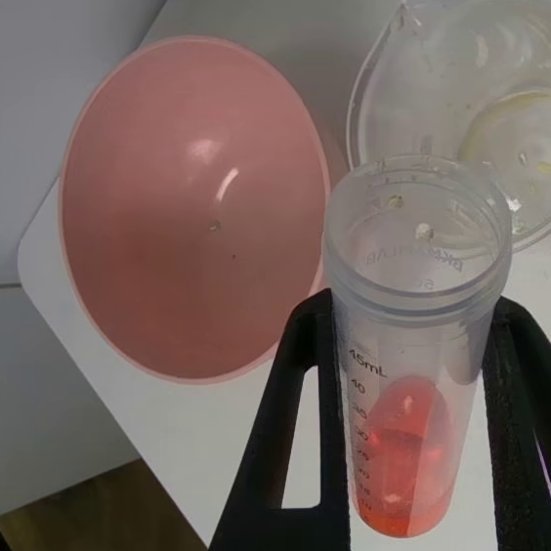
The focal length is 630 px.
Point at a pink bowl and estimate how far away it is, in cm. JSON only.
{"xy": [196, 168], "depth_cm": 33.5}
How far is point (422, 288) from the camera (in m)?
0.10
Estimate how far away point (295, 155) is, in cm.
32.1
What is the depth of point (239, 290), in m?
0.34
